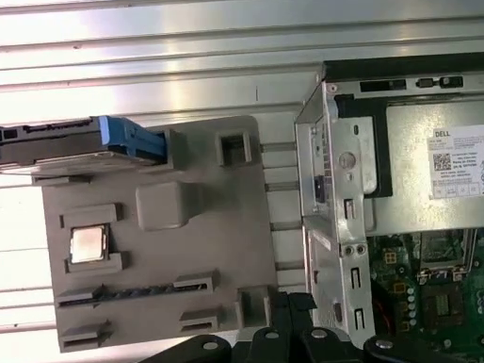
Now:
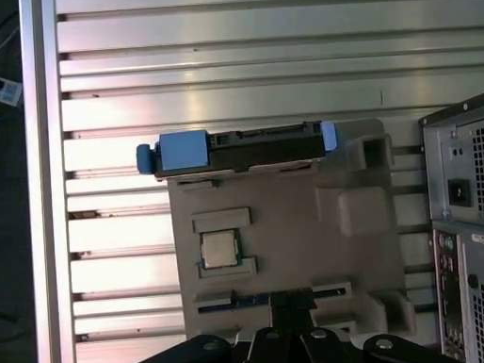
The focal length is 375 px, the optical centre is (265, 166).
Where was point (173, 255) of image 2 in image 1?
[47, 250]
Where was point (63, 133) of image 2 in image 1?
out of view
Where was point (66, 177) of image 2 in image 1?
out of view
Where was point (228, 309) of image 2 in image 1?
[90, 304]
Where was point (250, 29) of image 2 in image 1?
[128, 27]
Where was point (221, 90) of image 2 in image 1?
[97, 87]
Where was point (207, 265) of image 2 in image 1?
[75, 260]
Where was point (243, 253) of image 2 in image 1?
[113, 248]
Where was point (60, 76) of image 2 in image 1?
out of view
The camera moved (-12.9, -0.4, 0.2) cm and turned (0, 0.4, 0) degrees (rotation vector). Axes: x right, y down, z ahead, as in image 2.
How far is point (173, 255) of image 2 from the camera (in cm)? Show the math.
In image 1: (47, 250)
Lens distortion: small
Without the rotation = (47, 250) rotated by (0, -0.4, 0) degrees = (43, 250)
Disparity in x = 43 - 173 = -130 px
Pixels from centre = 43 - 265 = -222 px
Depth = (focal length * move right - pixels from centre * move ahead) / disparity = (375 * (-12.9) - (-222) * 0.2) / (-130) = (-4837.5 - (-44.4)) / (-130) = -4793.1 / (-130) = 36.9 cm
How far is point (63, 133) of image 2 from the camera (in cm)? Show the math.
In image 1: out of view, so can't triangulate
Depth ≈ 37.4 cm
